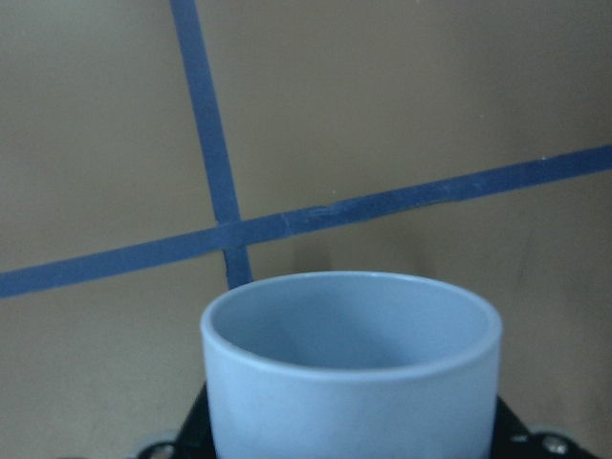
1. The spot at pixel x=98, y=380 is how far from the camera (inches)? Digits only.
6.7
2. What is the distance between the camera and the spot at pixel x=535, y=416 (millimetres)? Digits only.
173
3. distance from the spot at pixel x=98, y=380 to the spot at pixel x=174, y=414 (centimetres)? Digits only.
3.2
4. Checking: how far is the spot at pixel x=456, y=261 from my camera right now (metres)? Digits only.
0.176
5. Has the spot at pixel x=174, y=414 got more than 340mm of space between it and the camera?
No.
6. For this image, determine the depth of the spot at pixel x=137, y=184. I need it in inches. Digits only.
6.9
